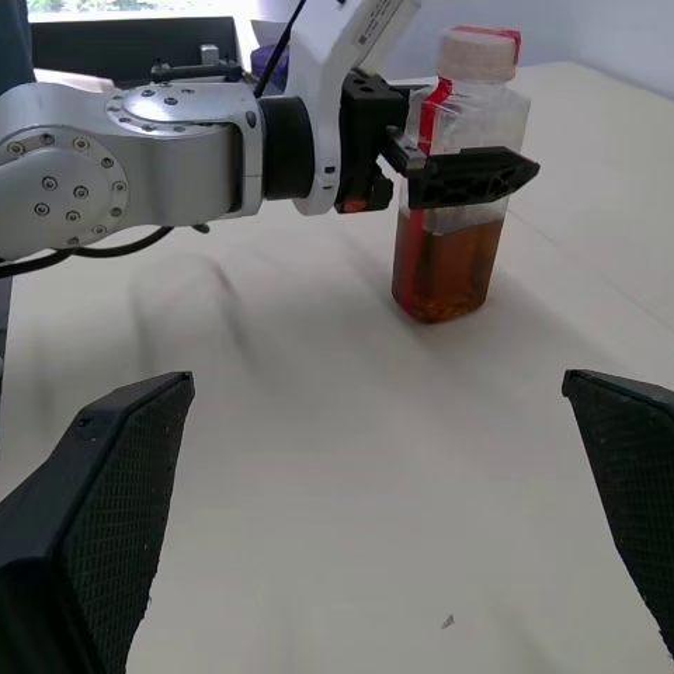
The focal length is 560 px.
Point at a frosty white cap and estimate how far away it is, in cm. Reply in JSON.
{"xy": [476, 52], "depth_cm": 24.7}
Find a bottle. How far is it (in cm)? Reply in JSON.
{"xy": [445, 253], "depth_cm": 31.5}
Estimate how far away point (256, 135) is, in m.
0.254
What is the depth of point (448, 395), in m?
0.299
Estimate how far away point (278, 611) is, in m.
0.214
